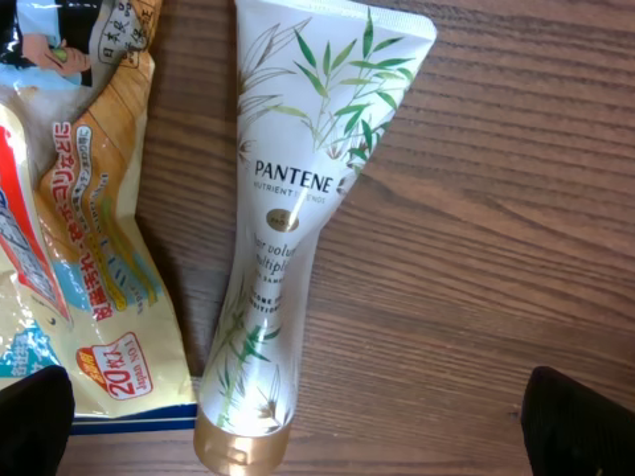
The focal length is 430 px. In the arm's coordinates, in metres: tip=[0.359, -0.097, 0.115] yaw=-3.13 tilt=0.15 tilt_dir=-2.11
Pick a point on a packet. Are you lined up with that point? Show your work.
Packet: pixel (7, 81)
Where the gripper would land: (273, 269)
Offset right in the image ≈ -0.083 m
Offset up in the image ≈ 0.066 m
Image right, in the arm's axes = (cos(yaw), sin(yaw)) = (cos(-3.13), sin(-3.13)) = (-1.000, -0.012)
Image up, in the arm's axes = (-sin(yaw), cos(yaw)) = (0.012, -1.000)
Move = offset right × image right + offset up × image up = -0.083 × (-1.000, -0.012) + 0.066 × (0.012, -1.000) = (0.084, -0.065) m
Goal = tip + move = (0.359, -0.097) + (0.084, -0.065) = (0.443, -0.162) m
Length of the move = √(0.084² + (-0.065)²) = 0.106 m
Lined up (within 0.02 m)? 0.106 ≥ 0.02, so no
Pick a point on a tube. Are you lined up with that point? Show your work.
Tube: pixel (331, 52)
Where the gripper would land: (273, 269)
Offset right in the image ≈ 0.023 m
Offset up in the image ≈ 0.078 m
Image right, in the arm's axes = (cos(yaw), sin(yaw)) = (cos(-3.13), sin(-3.13)) = (-1.000, -0.012)
Image up, in the arm's axes = (-sin(yaw), cos(yaw)) = (0.012, -1.000)
Move = offset right × image right + offset up × image up = 0.023 × (-1.000, -0.012) + 0.078 × (0.012, -1.000) = (-0.022, -0.078) m
Goal = tip + move = (0.359, -0.097) + (-0.022, -0.078) = (0.337, -0.175) m
Length of the move = √((-0.022)² + (-0.078)²) = 0.081 m
Lined up (within 0.02 m)? 0.081 ≥ 0.02, so no
